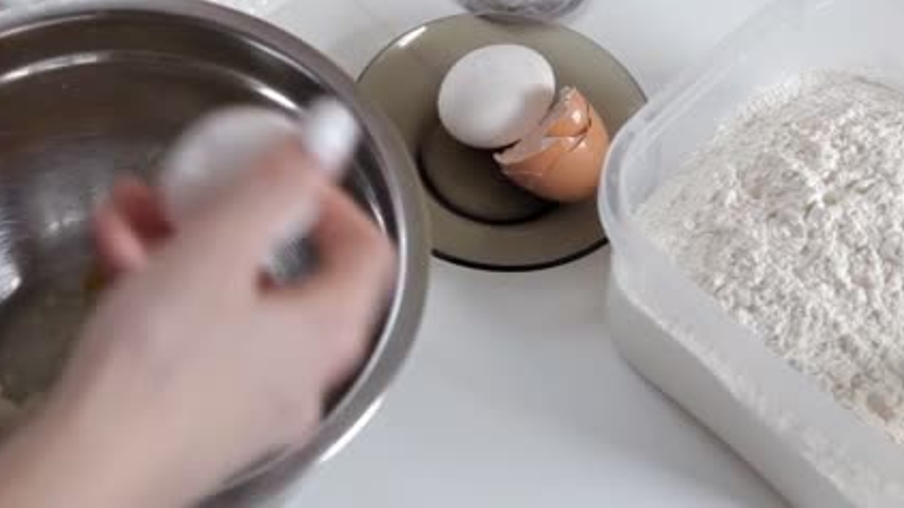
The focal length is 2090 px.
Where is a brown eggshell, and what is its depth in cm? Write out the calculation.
Location: (560, 153)
Opposite edges: (525, 189), (596, 110)
Size in pixels = sqrt((596 - 525)^2 + (189 - 110)^2) = 106 px
True size: about 4.4 cm
Distance = focal length * true size / size in pixels = 2090 * 4.4 / 106 = 86.8 cm
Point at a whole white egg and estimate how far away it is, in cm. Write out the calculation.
Location: (495, 95)
Opposite edges: (442, 123), (551, 67)
Size in pixels = sqrt((551 - 442)^2 + (123 - 67)^2) = 123 px
True size: about 5.2 cm
Distance = focal length * true size / size in pixels = 2090 * 5.2 / 123 = 88.4 cm
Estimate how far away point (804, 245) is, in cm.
81.7
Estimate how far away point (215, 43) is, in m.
0.825
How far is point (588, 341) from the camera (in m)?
0.880
